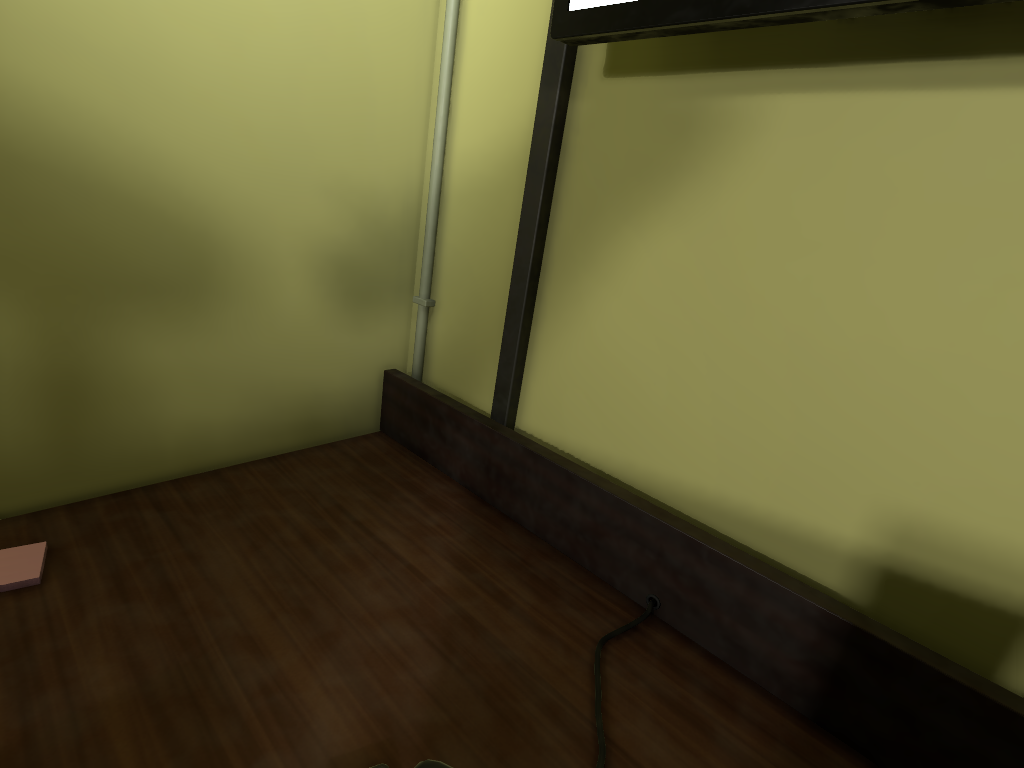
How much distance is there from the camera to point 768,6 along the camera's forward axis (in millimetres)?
477

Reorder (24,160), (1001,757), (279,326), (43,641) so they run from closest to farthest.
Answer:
1. (1001,757)
2. (43,641)
3. (24,160)
4. (279,326)

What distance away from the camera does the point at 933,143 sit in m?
0.52

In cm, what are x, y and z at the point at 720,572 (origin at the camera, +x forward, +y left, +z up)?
(66.2, -26.8, -24.2)

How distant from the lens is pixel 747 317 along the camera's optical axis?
2.161ft

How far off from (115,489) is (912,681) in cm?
109.7

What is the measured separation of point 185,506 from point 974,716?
102.2cm

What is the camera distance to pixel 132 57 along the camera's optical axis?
2.207ft

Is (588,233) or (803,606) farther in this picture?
(588,233)

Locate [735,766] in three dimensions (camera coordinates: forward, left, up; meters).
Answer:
(0.543, -0.235, -0.403)

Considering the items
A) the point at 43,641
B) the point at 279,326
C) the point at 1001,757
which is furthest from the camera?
the point at 279,326

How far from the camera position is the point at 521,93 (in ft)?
2.80

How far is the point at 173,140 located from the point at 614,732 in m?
0.95

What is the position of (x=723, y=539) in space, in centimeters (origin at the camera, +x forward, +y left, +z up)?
(72.1, -29.6, -21.7)

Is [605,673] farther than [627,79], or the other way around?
[627,79]

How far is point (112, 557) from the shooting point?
0.69 m

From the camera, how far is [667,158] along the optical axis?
701 mm

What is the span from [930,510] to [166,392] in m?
1.05

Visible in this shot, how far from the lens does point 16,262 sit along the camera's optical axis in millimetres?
656

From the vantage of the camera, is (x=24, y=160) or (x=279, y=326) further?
(x=279, y=326)

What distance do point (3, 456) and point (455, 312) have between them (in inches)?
28.14

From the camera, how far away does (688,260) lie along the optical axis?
2.299 feet

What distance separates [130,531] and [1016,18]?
46.19 inches
